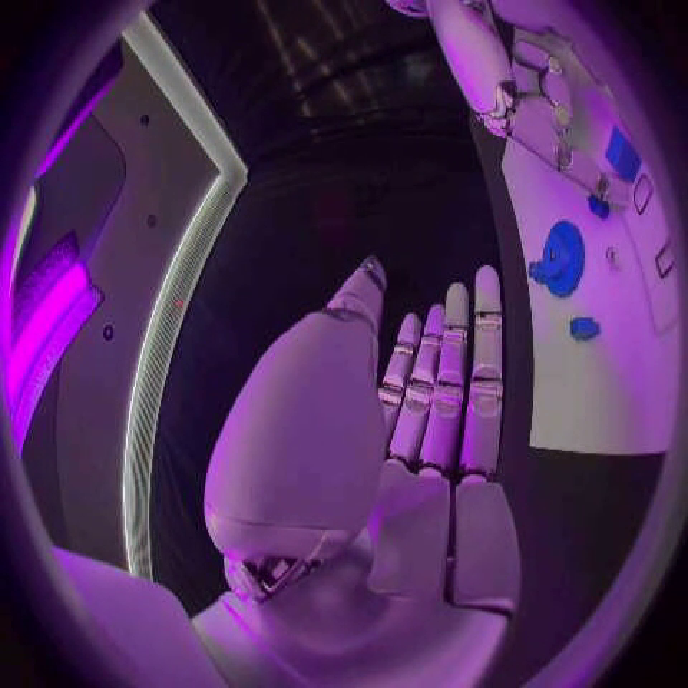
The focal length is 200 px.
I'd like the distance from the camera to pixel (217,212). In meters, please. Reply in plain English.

1.233 meters from the camera.

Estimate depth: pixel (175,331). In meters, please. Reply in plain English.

I'd estimate 1.039 meters.

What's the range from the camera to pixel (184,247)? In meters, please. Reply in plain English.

It's roughly 1.076 meters from the lens.

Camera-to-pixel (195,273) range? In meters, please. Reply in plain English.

I'd say 1.141 meters.

